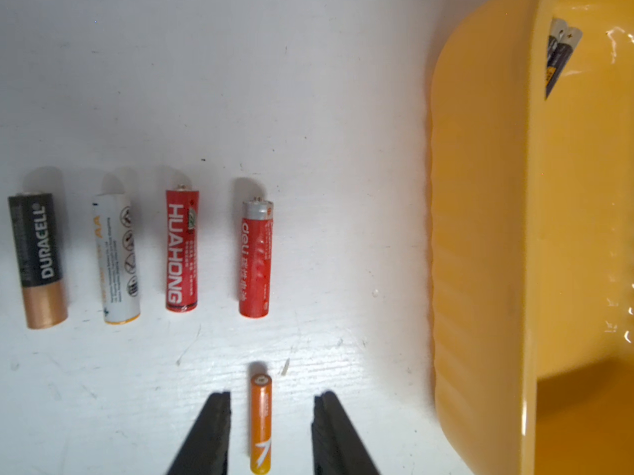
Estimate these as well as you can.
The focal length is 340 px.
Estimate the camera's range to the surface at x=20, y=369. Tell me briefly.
Looks like 0.127 m.

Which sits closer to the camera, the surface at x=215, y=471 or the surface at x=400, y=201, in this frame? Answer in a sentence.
I'd say the surface at x=215, y=471.

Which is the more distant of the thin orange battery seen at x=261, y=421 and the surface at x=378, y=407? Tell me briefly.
Farther: the surface at x=378, y=407

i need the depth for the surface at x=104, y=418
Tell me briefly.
0.142 m from the camera.

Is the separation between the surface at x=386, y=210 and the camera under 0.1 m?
no

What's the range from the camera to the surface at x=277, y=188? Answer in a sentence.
The depth is 0.151 m.

